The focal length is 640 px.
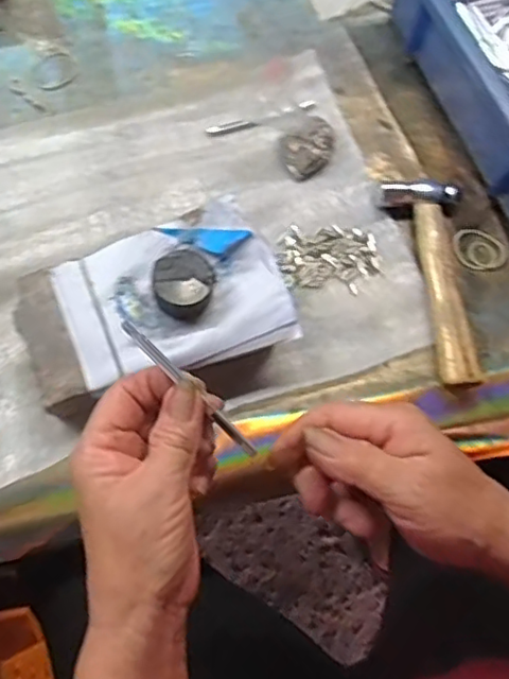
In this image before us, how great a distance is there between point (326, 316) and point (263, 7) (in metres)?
0.296

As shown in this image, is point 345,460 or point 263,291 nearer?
point 345,460

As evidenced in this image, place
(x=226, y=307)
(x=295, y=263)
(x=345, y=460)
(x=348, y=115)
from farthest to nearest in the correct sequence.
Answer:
(x=348, y=115) → (x=295, y=263) → (x=226, y=307) → (x=345, y=460)

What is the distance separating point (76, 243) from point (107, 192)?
0.046 m

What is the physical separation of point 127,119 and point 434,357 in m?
0.289

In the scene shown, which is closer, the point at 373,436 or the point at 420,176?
the point at 373,436

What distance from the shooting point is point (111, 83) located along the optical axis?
500 mm

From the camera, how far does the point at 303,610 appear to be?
88.4 cm

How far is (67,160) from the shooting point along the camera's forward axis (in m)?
0.458

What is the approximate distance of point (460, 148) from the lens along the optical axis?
51.5cm

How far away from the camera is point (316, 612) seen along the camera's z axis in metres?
0.884

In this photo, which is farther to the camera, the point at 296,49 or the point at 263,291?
the point at 296,49

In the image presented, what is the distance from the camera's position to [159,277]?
1.267 feet

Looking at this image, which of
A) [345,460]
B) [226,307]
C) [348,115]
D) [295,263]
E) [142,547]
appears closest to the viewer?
[142,547]

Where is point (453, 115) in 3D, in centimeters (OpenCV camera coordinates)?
(15.6, -18.0, 51.5)

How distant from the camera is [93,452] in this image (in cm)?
29.0

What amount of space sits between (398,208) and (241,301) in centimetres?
15.8

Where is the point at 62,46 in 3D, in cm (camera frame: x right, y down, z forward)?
(-16.2, -24.7, 50.5)

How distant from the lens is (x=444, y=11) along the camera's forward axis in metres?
0.459

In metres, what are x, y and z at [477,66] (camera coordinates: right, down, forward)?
(0.154, -0.191, 0.450)

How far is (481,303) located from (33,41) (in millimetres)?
410

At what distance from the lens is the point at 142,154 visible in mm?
473

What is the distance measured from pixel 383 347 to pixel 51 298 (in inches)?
8.88
